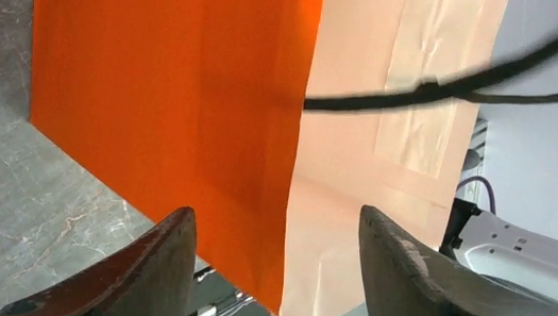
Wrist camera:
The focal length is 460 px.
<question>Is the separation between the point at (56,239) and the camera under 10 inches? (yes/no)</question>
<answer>no</answer>
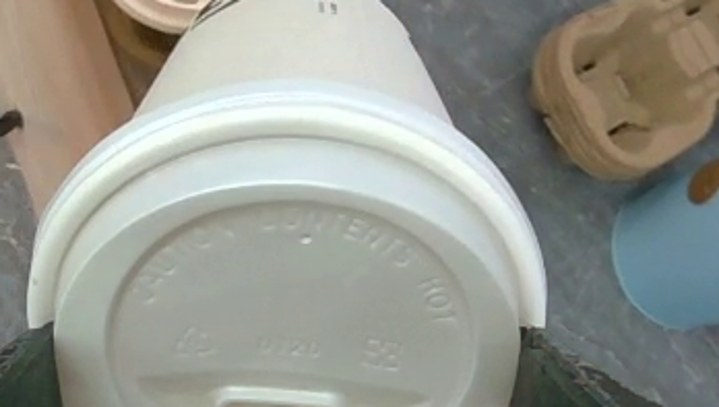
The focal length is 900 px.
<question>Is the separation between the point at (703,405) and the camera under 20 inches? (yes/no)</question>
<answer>no</answer>
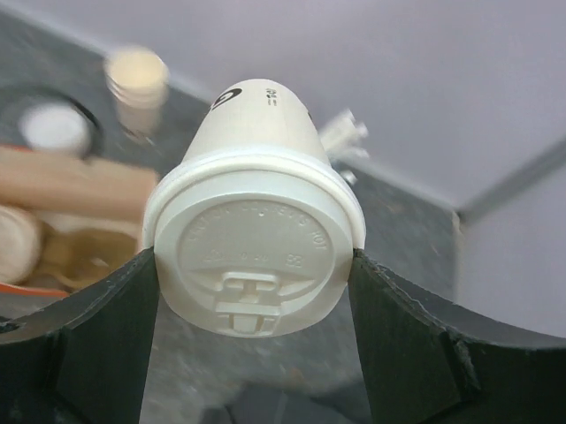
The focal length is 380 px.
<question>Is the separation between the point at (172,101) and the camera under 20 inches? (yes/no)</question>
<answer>no</answer>
